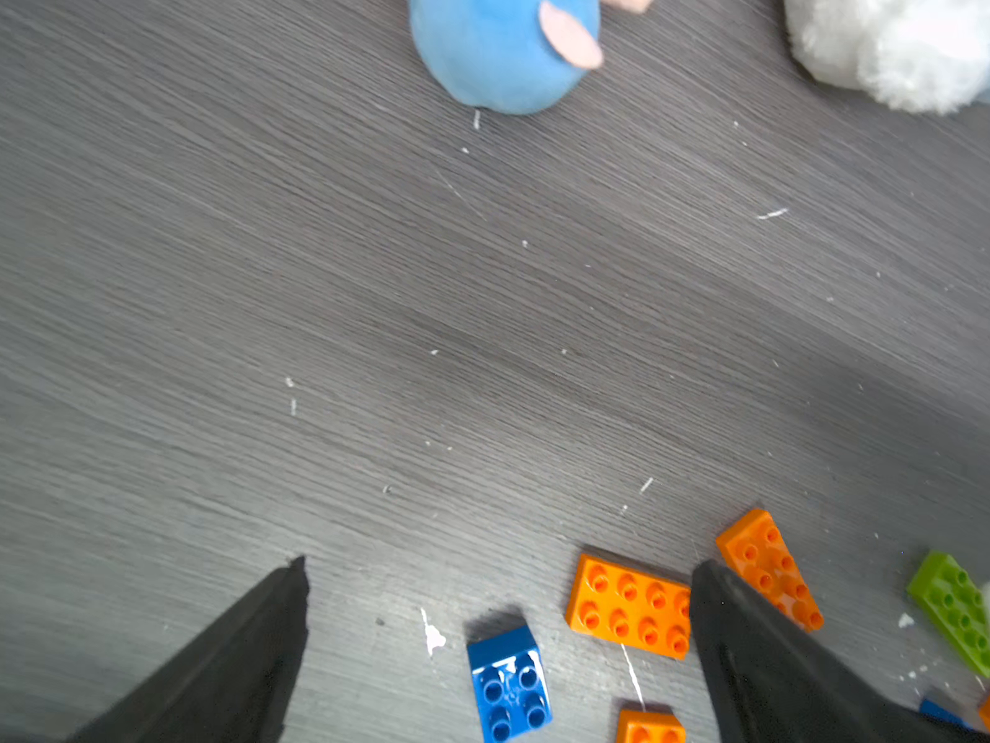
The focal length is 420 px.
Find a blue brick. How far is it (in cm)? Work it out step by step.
Position in the image: (508, 683)
Edge pixels: (474, 691), (543, 677)
Size in the image = √((543 - 474)² + (691 - 677)²) = 70 px
Actual size ≈ 3.0 cm
Distance = focal length · actual size / size in the image = 420 · 3.0 / 70 = 18.0 cm
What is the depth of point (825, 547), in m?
0.24
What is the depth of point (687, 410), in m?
0.23
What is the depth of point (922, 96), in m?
0.21
